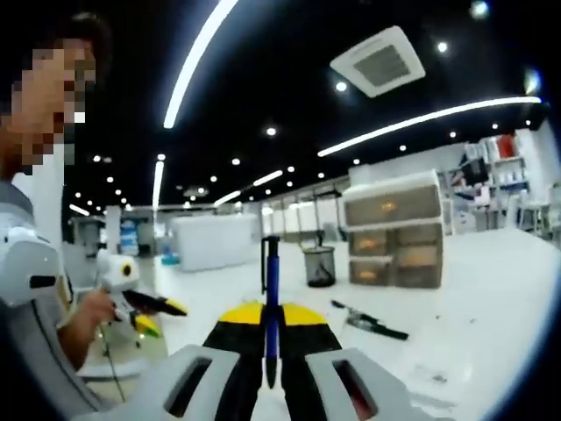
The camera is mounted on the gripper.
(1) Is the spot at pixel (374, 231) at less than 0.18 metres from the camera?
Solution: No
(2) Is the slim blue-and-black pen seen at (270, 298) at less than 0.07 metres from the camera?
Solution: No
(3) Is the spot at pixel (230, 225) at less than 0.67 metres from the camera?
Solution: No
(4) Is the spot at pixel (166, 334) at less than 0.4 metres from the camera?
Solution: Yes
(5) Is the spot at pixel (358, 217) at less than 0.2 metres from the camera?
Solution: No
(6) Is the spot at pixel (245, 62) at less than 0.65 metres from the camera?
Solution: No
